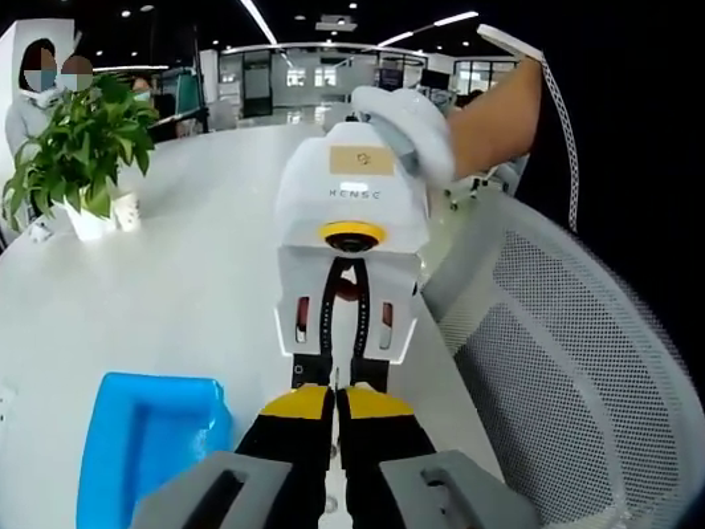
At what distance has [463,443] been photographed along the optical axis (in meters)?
0.198

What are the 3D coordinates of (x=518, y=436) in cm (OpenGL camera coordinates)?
(16.5, -16.7, -19.8)

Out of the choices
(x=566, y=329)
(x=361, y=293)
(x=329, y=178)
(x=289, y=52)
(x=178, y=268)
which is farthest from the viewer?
(x=289, y=52)

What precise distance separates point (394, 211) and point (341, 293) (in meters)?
0.101

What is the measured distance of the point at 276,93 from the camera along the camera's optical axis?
15.036 feet

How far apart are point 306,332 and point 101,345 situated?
0.297 m

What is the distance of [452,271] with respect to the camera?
331 millimetres

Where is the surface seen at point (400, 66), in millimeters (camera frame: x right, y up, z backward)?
(1038, 3933, -4522)

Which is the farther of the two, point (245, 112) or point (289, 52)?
point (245, 112)

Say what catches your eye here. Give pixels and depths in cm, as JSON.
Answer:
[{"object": "blue container", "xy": [143, 452], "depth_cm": 15.1}]

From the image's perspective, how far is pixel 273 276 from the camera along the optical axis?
36.8 cm

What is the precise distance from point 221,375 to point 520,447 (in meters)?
0.303

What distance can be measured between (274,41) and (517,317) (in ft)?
19.443

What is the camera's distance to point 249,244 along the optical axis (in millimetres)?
425

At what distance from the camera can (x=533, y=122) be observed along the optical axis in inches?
8.91

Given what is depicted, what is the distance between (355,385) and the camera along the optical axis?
0.151 meters

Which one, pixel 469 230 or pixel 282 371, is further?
pixel 469 230

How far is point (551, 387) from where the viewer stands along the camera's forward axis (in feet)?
0.628
